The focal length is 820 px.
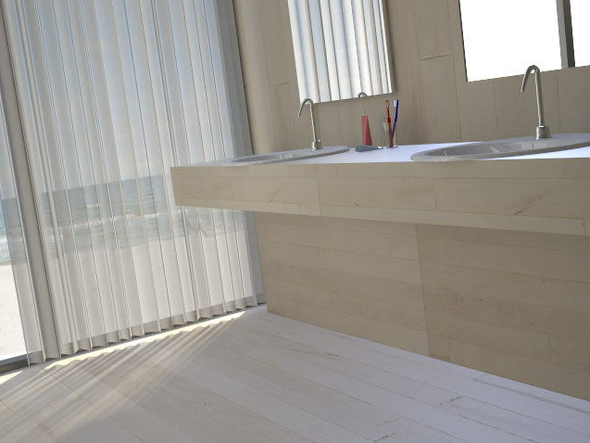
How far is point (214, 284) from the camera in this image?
3974 mm

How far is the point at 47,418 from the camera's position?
2913mm

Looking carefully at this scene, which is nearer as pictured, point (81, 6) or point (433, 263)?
point (433, 263)

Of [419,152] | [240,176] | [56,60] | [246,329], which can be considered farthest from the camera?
[246,329]

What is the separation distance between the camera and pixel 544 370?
2.54 m

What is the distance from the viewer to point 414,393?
105 inches

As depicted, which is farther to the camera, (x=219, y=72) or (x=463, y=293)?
(x=219, y=72)

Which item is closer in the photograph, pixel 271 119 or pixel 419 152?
pixel 419 152

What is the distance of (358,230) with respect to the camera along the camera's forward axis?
3.26 meters

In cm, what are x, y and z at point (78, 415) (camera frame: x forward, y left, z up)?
(290, 75, -68)

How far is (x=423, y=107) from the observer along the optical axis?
9.84 ft

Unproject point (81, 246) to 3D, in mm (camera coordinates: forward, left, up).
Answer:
(3642, 937, -111)

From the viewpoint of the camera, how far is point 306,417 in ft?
8.49

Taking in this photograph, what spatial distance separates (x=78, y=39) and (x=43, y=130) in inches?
16.6

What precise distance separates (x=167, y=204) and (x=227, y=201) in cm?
59

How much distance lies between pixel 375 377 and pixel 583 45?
51.3 inches

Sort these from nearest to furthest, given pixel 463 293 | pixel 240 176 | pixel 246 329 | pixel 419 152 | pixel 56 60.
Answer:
1. pixel 419 152
2. pixel 463 293
3. pixel 240 176
4. pixel 56 60
5. pixel 246 329

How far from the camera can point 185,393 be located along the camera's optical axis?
2.98 metres

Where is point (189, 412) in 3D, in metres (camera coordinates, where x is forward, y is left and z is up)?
(2.77, 0.35, -0.64)

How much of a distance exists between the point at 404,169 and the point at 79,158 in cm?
182

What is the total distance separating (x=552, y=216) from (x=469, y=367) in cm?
108

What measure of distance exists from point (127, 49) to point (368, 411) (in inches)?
78.9

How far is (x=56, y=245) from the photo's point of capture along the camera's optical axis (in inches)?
140
